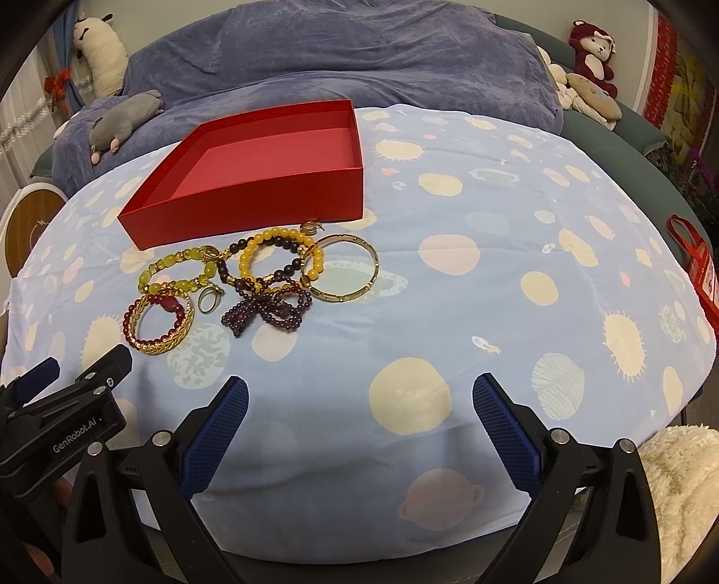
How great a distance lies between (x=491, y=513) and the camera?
0.10 meters

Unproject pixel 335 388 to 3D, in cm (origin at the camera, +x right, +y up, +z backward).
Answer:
(-1.4, -4.8, -15.0)

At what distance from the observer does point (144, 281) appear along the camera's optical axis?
196mm

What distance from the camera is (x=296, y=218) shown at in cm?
22.3

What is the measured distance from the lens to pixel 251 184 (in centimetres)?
18.9

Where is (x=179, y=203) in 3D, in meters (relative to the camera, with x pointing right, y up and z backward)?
(-0.155, 0.084, -0.190)

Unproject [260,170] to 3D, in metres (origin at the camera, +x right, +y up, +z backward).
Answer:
(-0.121, 0.159, -0.293)

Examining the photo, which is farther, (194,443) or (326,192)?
(326,192)

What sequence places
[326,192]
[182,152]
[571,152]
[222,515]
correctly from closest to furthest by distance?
[222,515], [326,192], [182,152], [571,152]

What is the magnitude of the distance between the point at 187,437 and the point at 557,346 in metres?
0.21

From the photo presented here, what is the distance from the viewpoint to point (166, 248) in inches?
8.75

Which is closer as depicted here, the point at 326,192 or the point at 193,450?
the point at 193,450

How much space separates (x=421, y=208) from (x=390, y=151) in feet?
0.42

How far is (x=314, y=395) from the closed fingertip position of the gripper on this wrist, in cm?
3.6

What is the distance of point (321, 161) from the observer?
0.30 metres

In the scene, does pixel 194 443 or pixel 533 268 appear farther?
pixel 533 268

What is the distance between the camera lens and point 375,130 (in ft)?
1.17

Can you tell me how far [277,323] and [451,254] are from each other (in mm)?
138

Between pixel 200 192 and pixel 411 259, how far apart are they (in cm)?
17.8

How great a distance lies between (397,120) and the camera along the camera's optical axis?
0.39m

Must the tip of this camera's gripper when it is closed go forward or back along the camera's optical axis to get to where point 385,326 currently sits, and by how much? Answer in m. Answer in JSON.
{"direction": "forward", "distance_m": 0.043}

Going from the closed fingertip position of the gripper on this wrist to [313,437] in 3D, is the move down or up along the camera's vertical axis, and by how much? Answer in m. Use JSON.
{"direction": "down", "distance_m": 0.035}

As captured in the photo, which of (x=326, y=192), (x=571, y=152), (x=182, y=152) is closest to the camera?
(x=326, y=192)

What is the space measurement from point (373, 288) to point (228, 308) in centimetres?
10.4

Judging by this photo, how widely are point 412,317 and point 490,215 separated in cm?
14.4

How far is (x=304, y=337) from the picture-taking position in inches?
6.62

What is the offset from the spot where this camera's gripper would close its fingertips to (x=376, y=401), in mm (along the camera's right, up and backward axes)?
(7, -18, -16)
